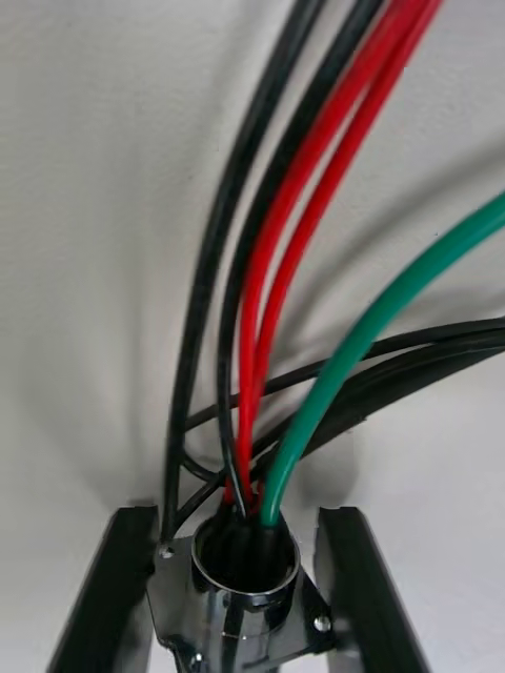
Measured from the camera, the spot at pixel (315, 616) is 0.095 m away.
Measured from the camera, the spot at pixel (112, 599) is 0.080 m away.
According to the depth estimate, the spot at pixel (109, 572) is 0.085 m from the camera.
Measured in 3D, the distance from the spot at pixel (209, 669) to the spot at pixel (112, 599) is 0.030 m.
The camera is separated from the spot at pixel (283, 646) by 0.092 m.
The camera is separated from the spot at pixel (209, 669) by 0.090 m.
